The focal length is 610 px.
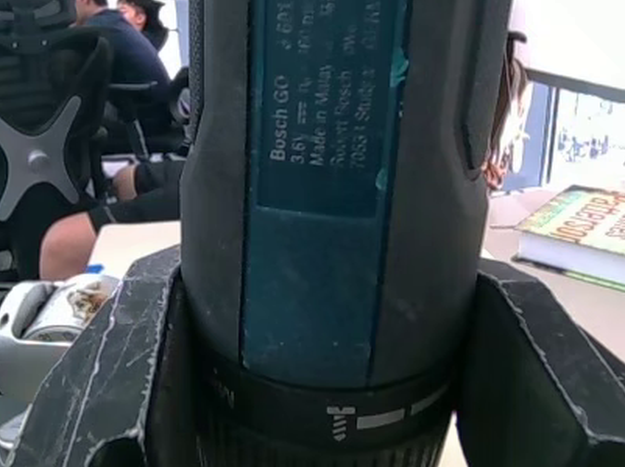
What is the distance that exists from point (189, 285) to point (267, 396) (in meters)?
0.016

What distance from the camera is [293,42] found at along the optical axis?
0.060 meters

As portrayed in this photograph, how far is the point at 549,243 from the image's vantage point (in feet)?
1.873

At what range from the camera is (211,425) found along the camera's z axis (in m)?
0.082

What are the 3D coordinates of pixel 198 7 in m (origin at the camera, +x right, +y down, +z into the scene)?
(-0.012, -0.024, 0.063)

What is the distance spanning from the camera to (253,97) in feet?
0.203

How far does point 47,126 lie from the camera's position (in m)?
1.387

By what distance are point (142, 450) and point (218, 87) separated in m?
0.037

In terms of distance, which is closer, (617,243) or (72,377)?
(72,377)

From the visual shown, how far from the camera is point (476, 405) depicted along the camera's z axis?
8.1 cm

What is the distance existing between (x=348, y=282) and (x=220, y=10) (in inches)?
1.25

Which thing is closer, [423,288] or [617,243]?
[423,288]

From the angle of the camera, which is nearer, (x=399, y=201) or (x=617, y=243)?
(x=399, y=201)

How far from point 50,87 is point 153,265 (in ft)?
4.761

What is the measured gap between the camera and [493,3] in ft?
0.204

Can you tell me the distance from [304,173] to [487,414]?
3.9 cm

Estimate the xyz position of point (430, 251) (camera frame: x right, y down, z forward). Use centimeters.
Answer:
(1.3, 0.2, 6.8)

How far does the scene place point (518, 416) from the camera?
0.070 m

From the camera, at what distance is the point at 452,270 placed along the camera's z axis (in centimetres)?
7.1

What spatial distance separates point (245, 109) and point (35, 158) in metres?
1.496

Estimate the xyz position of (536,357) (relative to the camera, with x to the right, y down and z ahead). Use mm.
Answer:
(24, 13, 67)
